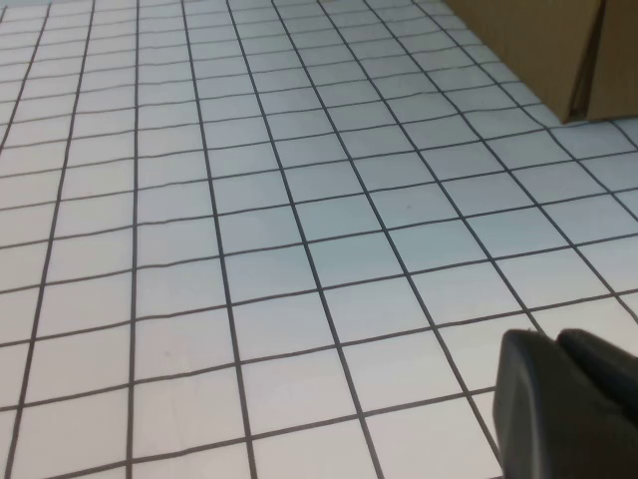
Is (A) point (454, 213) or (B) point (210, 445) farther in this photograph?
(A) point (454, 213)

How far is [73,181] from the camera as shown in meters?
0.39

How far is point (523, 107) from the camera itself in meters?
0.45

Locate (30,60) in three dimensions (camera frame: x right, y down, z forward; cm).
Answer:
(-24.8, -16.5, 53.6)

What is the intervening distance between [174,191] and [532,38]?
0.29 metres

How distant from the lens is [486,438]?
245 millimetres

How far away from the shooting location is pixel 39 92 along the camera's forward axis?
1.606 feet

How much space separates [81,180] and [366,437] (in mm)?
255

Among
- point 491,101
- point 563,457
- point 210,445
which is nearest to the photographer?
point 563,457

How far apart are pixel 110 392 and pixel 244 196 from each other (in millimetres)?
152

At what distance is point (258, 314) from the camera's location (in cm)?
29.9

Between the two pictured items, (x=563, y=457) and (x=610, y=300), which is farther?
(x=610, y=300)

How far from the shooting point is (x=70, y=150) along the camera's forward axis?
421 millimetres

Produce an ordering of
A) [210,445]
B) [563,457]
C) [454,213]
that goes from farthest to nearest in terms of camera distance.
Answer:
[454,213], [210,445], [563,457]

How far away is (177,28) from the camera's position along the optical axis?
58.5 centimetres

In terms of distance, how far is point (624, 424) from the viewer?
0.08m

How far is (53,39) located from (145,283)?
0.37m

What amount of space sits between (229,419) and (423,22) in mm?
457

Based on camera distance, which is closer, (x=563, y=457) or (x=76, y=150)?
(x=563, y=457)

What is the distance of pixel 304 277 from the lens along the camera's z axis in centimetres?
31.8

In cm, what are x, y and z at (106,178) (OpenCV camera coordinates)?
(-13.4, -4.5, 39.4)

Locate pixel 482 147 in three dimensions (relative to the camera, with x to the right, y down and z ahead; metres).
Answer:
(0.115, -0.068, 0.412)

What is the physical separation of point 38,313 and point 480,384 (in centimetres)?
21.5
